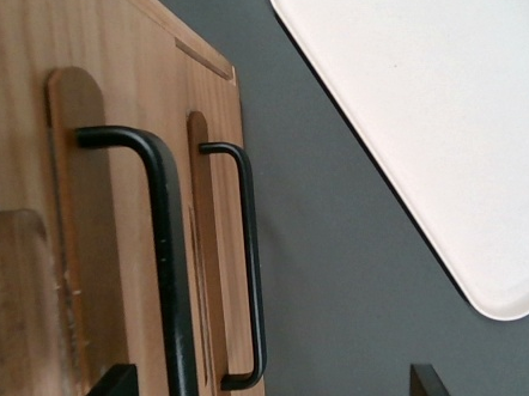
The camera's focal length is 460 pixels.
How should I move, left or right, to get my gripper in line with the tray at (x=496, y=59)? Answer in a sentence.

The answer is right.

Is the black handle at (x=232, y=382) inside 0.22 meters of the manipulator's finger tips? True or false?

True

How far must I push the gripper forward so the fingertips line up with the tray at (x=496, y=59)? Give it in metres. Tell me briefly.

About 0.259 meters.

